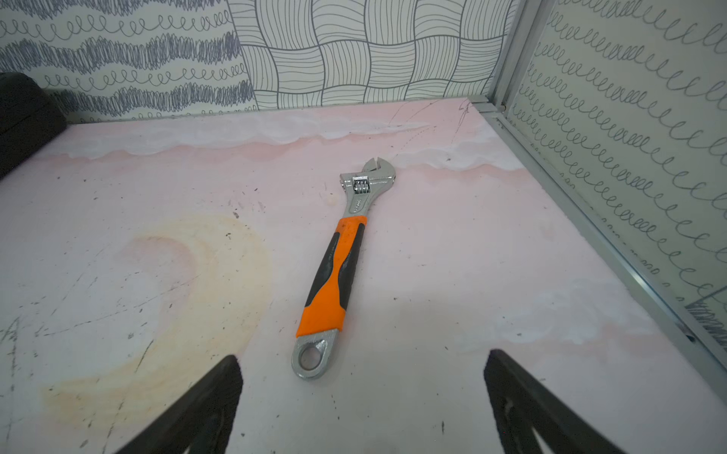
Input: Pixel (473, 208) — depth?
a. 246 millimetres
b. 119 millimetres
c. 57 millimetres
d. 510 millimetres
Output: a
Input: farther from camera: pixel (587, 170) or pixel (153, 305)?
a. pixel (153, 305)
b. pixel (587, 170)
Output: b
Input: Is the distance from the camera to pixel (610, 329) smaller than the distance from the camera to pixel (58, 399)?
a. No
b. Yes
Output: a
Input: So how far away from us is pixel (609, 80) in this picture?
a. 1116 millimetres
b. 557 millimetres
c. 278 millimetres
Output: c
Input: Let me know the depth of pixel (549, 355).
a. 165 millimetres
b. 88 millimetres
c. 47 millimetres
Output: a
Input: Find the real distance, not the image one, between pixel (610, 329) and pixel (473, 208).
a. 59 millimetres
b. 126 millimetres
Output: b
